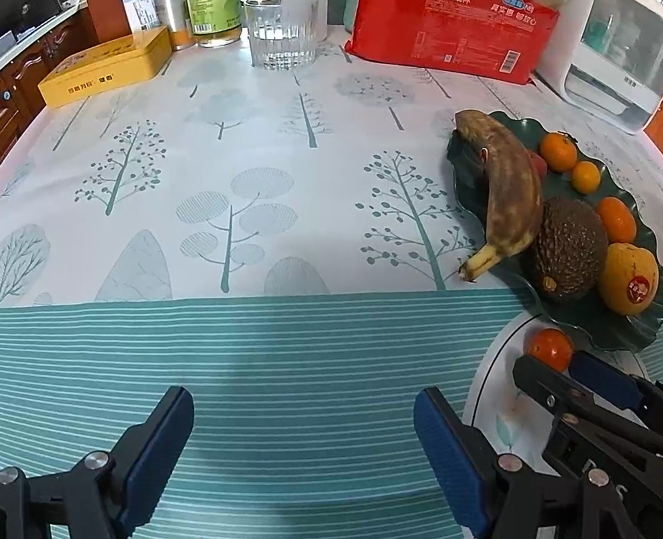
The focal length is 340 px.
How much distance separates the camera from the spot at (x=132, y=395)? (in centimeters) about 15.0 centimeters
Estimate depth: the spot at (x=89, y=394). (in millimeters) about 146 millimeters
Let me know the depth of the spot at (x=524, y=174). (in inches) about 6.8 inches
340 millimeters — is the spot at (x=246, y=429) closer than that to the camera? yes
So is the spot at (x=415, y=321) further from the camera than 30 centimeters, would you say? no
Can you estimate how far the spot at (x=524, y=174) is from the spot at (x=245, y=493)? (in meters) about 0.228 meters
